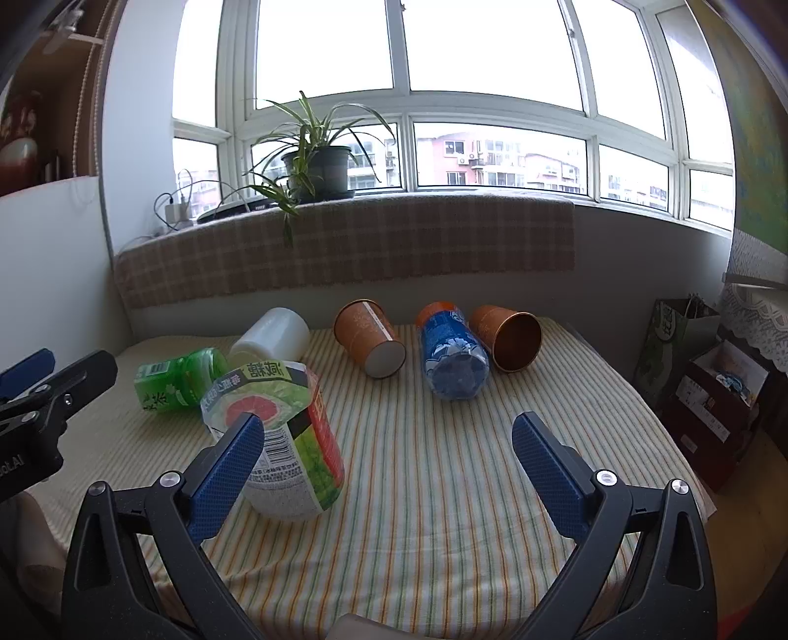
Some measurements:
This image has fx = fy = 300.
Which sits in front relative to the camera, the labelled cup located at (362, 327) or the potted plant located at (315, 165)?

labelled cup

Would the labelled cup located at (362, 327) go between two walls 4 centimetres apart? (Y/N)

N.

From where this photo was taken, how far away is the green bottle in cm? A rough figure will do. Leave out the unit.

27

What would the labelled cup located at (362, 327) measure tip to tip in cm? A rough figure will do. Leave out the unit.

10

